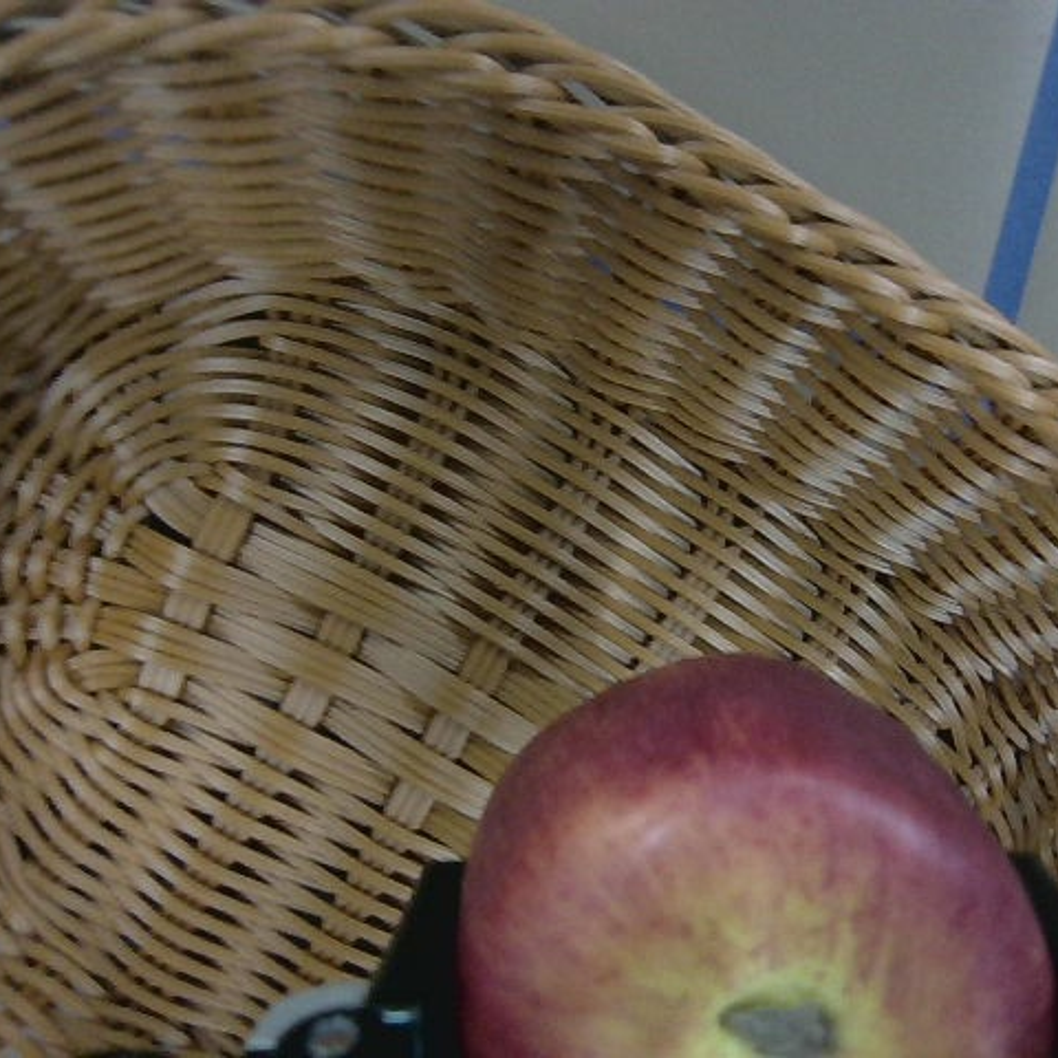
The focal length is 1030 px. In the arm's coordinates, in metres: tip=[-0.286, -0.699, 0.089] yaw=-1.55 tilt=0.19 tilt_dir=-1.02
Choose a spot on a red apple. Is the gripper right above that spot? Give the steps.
Red apple: pixel (726, 865)
Where the gripper would land: (725, 898)
Offset right in the image ≈ -0.011 m
Offset up in the image ≈ 0.020 m
Image right, in the arm's axes = (cos(yaw), sin(yaw)) = (cos(-1.55), sin(-1.55)) = (0.021, -1.000)
Image up, in the arm's axes = (-sin(yaw), cos(yaw)) = (1.000, 0.021)
Move = offset right * image right + offset up * image up = -0.011 * (0.021, -1.000) + 0.020 * (1.000, 0.021) = (0.020, 0.011) m
New position = tip + move = (-0.286, -0.699) + (0.020, 0.011) = (-0.266, -0.688) m
Distance to move = sqrt(0.020^2 + 0.011^2) = 0.023 m
Lined up (within 0.02 m)? 0.023 >= 0.02, so no
